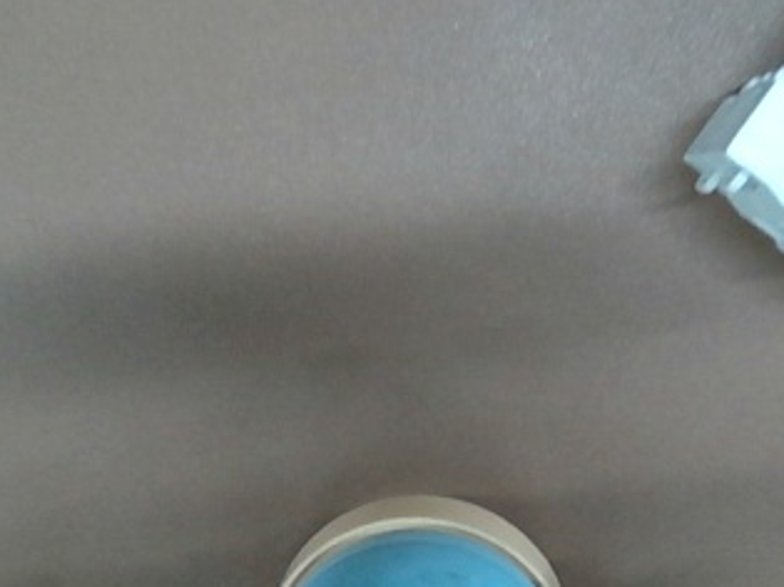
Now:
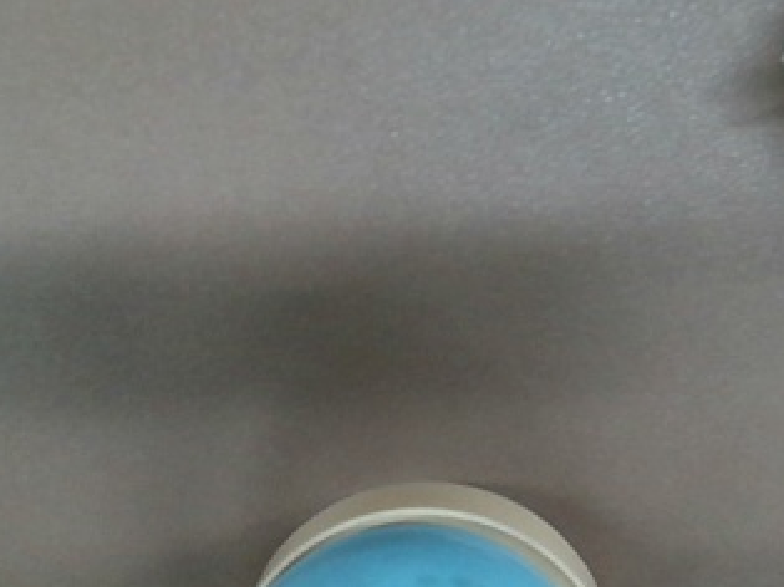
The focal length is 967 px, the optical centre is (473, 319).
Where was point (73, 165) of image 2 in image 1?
[122, 247]
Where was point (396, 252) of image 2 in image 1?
[379, 313]
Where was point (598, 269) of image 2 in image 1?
[540, 326]
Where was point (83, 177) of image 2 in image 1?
[130, 257]
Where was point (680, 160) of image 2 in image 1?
[604, 239]
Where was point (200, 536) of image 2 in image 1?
[225, 539]
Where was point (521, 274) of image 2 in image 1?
[478, 330]
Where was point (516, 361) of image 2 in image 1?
[475, 399]
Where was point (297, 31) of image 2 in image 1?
[298, 140]
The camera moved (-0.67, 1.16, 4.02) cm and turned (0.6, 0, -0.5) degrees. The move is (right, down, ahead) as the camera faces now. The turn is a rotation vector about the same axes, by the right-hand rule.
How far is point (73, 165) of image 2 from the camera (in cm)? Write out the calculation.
Same point in image 1: (122, 247)
Lens distortion: small
With the camera's turn undone = (122, 247) rotated by (-0.6, 0, 0.5) degrees = (123, 254)
Parallax in y = 254 - 165 = 89 px
Pixels from centre = 254 - 319 = -65 px
Depth = (focal length * move down - pixels from centre * move ahead) / parallax = (967 * 1.16 - (-65) * 4.02) / 89 = (1121.72 - (-261.3)) / 89 = 1383.02 / 89 = 15.5 cm
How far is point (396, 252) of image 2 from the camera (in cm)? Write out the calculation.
Same point in image 1: (379, 313)
Lens distortion: small
With the camera's turn undone = (379, 313) rotated by (-0.6, 0, 0.5) degrees = (379, 322)
Parallax in y = 322 - 252 = 70 px
Pixels from centre = 322 - 319 = 3 px
Depth = (focal length * move down - pixels from centre * move ahead) / parallax = (967 * 1.16 - 3 * 4.02) / 70 = (1121.72 - 12.06) / 70 = 1109.66 / 70 = 15.9 cm
